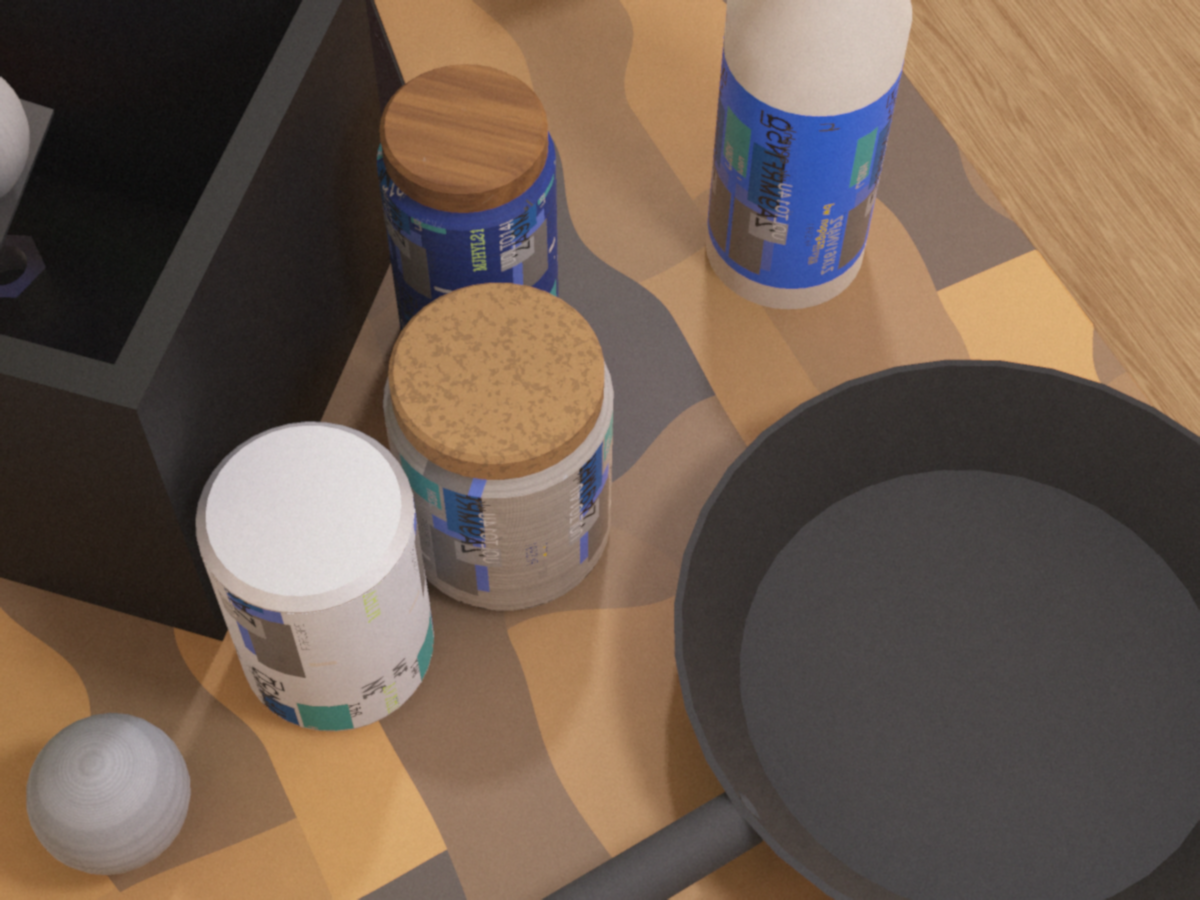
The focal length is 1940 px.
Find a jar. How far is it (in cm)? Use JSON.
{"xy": [467, 185], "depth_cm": 69.8}
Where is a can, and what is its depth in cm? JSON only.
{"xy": [319, 573], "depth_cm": 64.6}
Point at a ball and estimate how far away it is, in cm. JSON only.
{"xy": [108, 794], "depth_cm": 66.5}
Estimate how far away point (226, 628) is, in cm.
75.4
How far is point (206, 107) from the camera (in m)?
0.786
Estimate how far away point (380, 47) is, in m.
0.900
